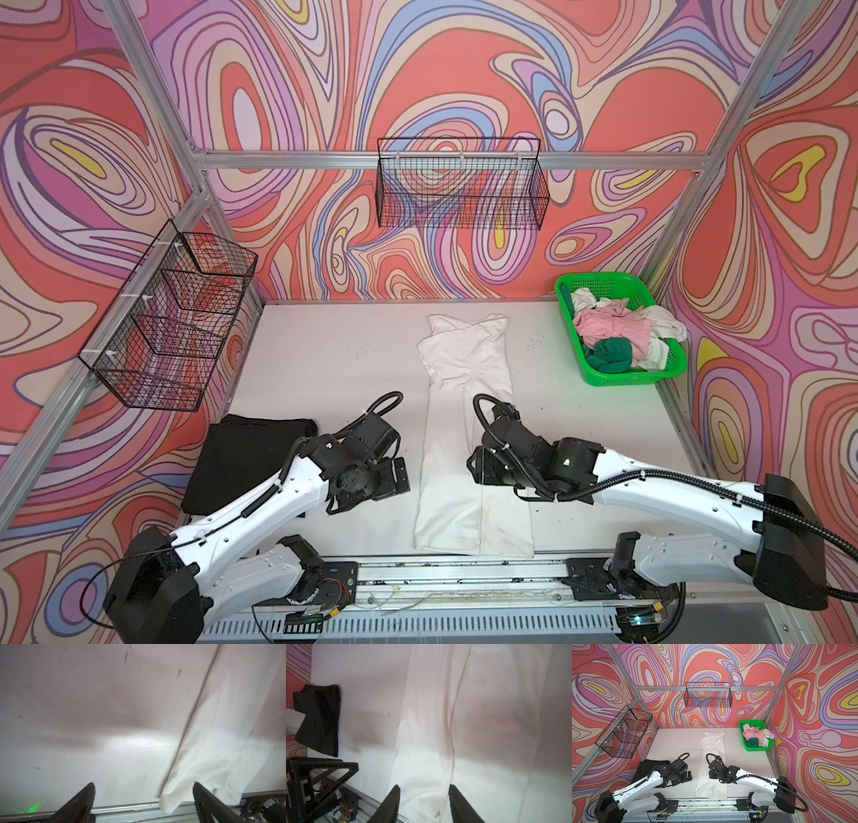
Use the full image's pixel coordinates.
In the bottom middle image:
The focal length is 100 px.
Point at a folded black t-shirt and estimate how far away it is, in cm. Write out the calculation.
Location: (319, 718)
Edges: (316, 751), (316, 685)
Apparent size = 751 − 685 = 66 px
Actual size ≈ 22.6 cm
Distance = focal length × actual size / apparent size = 100 × 22.6 / 66 = 34.2 cm
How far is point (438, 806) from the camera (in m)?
0.199
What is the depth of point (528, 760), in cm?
14.5
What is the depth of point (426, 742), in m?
0.210
